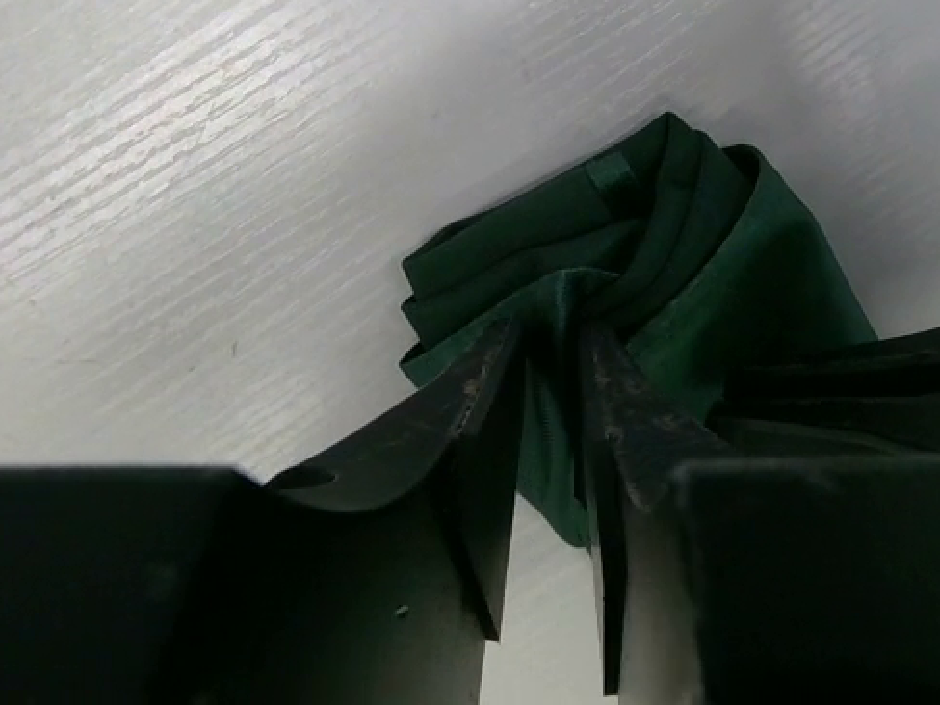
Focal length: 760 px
### Left of the end effector or right of it, where's the cloth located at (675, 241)?
right

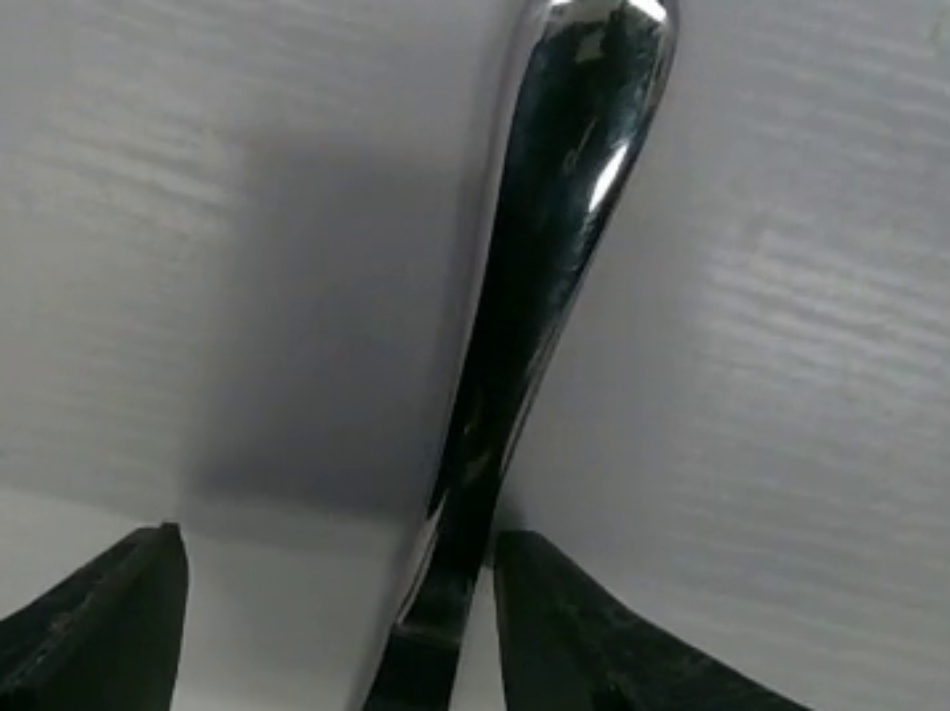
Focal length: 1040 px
### Left of the end effector or right of it, where's the silver knife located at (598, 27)?
right

